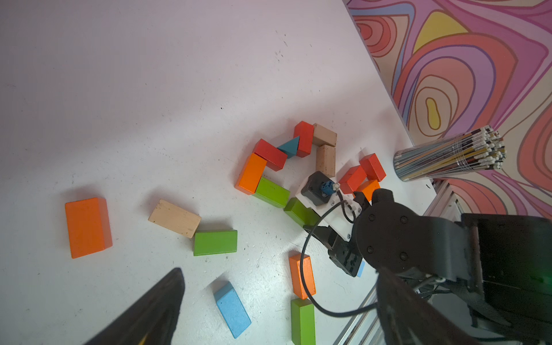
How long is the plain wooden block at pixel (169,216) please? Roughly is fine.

Probably 6 centimetres.

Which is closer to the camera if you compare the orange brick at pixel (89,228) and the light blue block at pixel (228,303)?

Closer: the orange brick

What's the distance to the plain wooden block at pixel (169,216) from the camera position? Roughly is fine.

Maybe 26 centimetres.

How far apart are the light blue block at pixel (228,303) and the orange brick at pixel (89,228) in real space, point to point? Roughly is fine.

19 centimetres or so.

